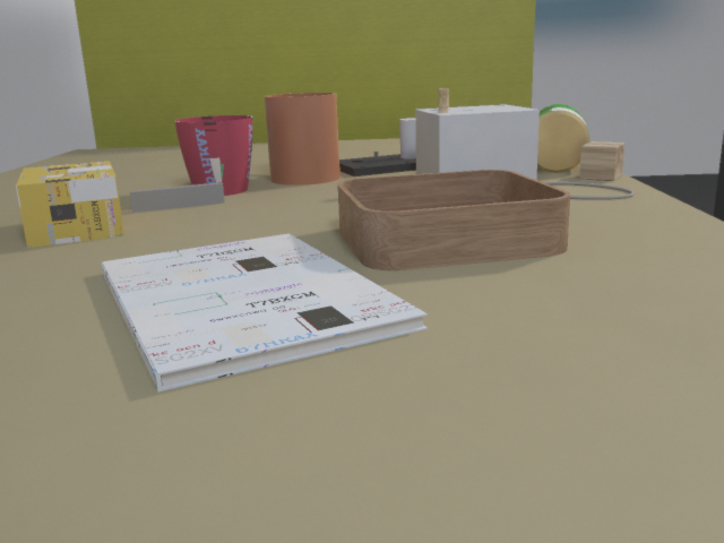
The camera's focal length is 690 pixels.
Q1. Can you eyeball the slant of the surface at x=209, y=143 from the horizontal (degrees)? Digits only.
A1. 83

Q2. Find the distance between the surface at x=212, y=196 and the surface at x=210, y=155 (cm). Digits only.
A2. 5.2

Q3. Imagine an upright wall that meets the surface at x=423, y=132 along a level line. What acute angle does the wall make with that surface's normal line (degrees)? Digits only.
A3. 90

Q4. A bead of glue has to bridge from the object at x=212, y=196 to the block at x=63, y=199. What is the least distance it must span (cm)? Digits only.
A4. 1.5

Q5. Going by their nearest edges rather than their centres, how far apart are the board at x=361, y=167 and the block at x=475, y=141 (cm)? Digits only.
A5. 3.4

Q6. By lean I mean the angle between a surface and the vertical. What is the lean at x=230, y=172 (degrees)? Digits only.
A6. 11

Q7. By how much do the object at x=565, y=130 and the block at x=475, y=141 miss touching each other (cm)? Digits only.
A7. 1.2

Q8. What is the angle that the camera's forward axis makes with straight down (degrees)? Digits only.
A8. 73

